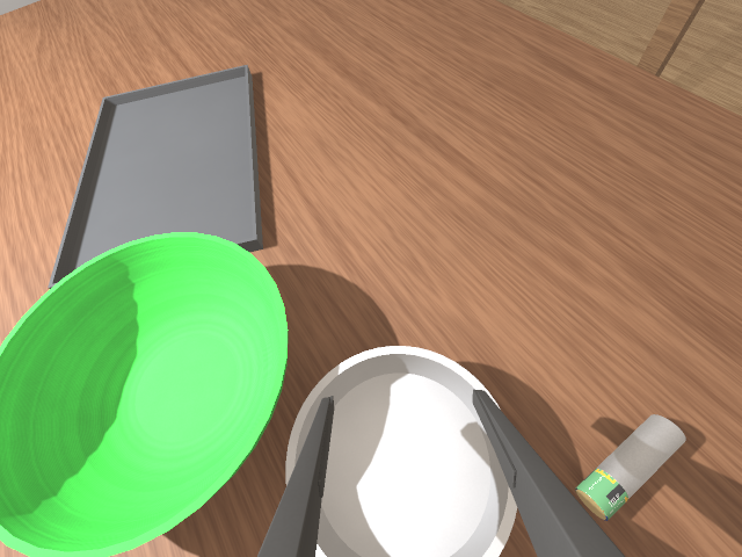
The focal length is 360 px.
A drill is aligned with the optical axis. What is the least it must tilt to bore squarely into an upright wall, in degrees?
60

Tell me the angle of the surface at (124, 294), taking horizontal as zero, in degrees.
57

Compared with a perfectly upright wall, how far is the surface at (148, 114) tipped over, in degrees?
90

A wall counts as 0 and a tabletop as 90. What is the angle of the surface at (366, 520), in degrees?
90

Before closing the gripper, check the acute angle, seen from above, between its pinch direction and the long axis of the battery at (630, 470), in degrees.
33

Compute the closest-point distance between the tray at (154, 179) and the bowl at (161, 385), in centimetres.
2.6

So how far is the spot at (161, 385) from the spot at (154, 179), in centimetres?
17.0

